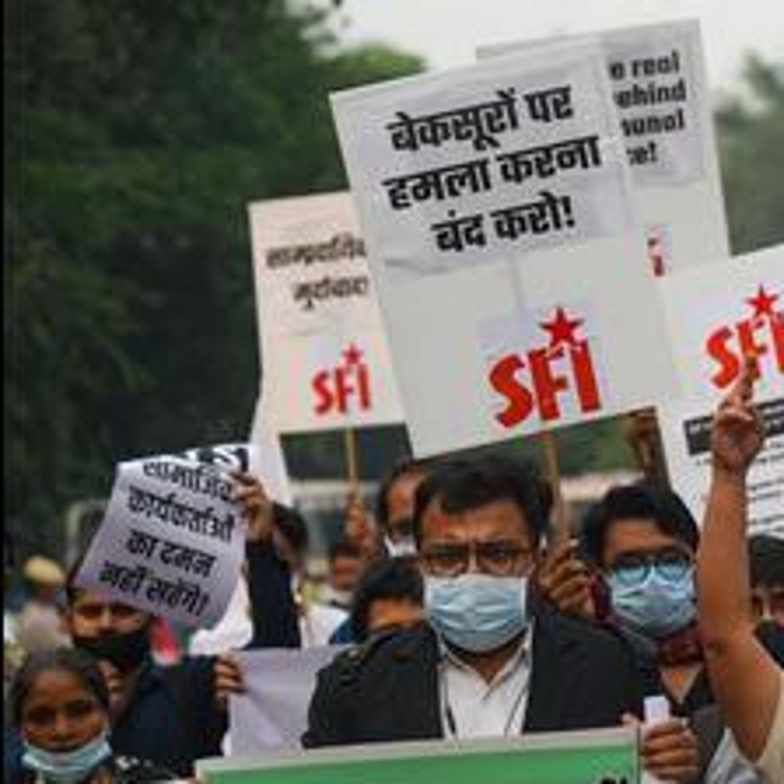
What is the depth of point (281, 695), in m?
10.508
